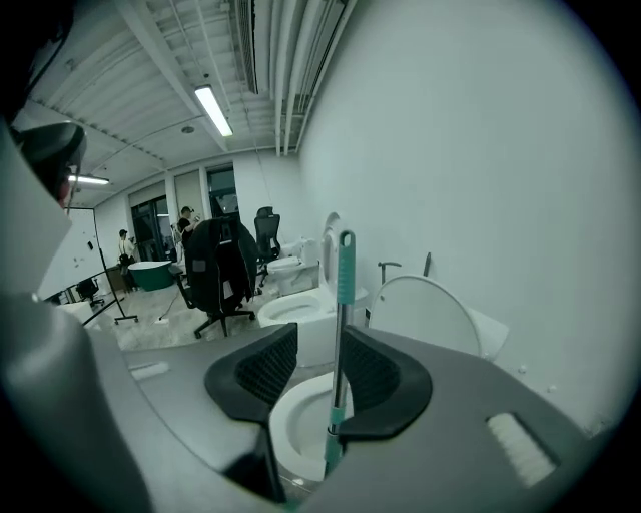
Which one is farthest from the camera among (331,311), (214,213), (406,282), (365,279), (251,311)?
(214,213)

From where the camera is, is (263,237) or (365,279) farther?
(263,237)

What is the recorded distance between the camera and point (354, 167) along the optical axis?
1.088 meters

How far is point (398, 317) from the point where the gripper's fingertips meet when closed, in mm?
350

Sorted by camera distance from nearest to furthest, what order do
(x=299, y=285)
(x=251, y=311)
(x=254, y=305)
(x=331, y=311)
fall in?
(x=331, y=311) → (x=251, y=311) → (x=254, y=305) → (x=299, y=285)

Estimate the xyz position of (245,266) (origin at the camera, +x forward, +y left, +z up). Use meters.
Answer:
(1.068, 0.556, -0.129)

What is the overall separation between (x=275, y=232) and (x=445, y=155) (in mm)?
2251

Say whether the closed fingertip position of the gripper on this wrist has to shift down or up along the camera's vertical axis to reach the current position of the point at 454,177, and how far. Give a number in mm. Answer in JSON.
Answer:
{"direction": "up", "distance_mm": 312}

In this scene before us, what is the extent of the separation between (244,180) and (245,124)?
3.851ft

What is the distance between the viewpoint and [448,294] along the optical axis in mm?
225

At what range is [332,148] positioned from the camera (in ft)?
4.616

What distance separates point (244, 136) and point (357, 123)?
2.639 m

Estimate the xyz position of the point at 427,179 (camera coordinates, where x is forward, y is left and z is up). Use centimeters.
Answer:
(53.4, -45.6, 29.4)

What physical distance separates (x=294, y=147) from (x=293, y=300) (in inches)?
127.36

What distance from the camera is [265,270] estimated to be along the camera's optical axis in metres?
2.385

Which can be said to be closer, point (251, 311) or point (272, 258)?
point (251, 311)

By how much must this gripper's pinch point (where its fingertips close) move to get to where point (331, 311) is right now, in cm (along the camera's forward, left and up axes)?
(69.8, -6.8, -29.3)

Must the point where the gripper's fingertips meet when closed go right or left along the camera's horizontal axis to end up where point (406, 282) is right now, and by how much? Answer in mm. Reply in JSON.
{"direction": "right", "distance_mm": 212}

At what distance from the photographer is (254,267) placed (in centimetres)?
115.0

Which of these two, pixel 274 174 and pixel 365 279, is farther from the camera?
pixel 274 174

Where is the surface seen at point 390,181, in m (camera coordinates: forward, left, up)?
(0.758, -0.389, 0.372)

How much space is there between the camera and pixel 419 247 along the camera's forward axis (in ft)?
2.126

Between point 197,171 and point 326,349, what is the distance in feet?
13.360

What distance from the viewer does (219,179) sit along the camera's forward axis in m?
2.906

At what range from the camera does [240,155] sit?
9.221 ft

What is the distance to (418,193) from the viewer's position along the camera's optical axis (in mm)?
599

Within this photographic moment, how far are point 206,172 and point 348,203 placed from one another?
3437mm
